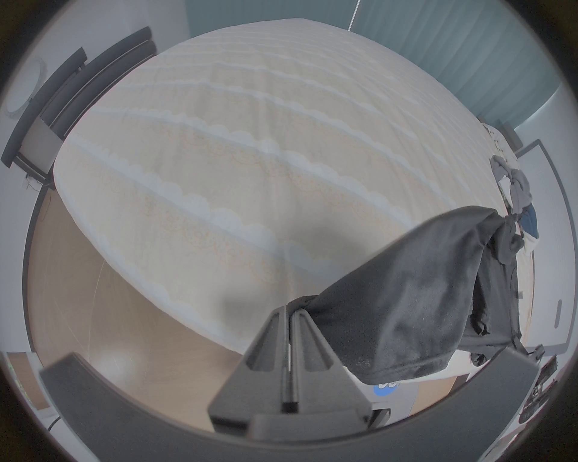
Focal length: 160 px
Query: The surface at (402, 167) vs the surface at (196, 315): is the first one nearer the camera?
Result: No.
Query: How far does the surface at (327, 141) lie from the point of view of this shot? Reply in plain English.
Result: The surface at (327, 141) lies at roughly 14 cm from the camera.
Query: Could you estimate how far the surface at (339, 204) is from the camera? Reply in plain English.
Result: In this image, the depth of the surface at (339, 204) is roughly 12 cm.
Query: Find the depth of the surface at (248, 281). Reply in plain English.
Result: Relative to the camera, the surface at (248, 281) sits at a depth of 10 cm.
Query: Now find how far the surface at (402, 167) is from the surface at (327, 141). Reply in plain English.
Result: The Euclidean distance from the surface at (327, 141) to the surface at (402, 167) measures 9 cm.
Query: Depth reading at the surface at (278, 233)? Reply in plain English.
Result: From the viewpoint of this photo, the surface at (278, 233) is 11 cm away.
Query: Can you tell how far the surface at (399, 175) is from the camera? Reply in plain English.
Result: The surface at (399, 175) sits 14 cm from the camera.
